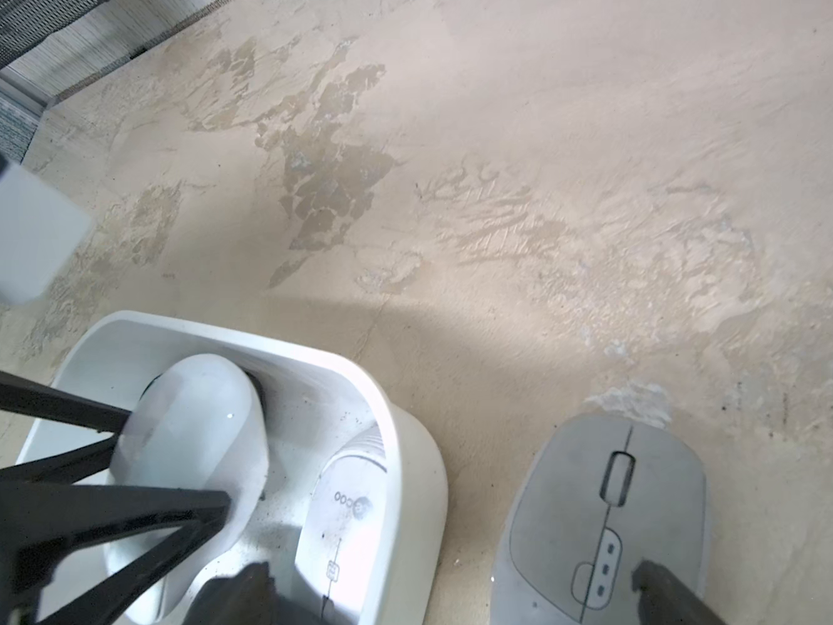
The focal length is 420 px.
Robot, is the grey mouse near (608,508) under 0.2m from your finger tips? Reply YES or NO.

YES

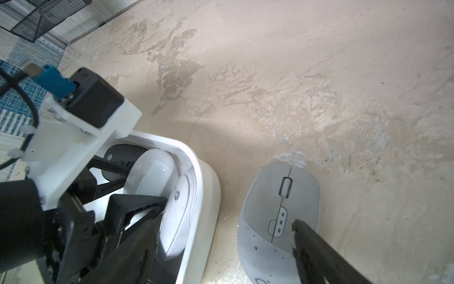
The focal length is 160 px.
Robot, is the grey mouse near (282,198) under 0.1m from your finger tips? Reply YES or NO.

YES

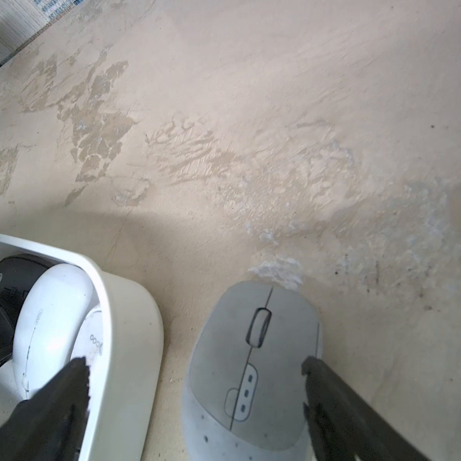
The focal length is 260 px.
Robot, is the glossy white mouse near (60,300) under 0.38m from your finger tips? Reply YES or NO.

YES

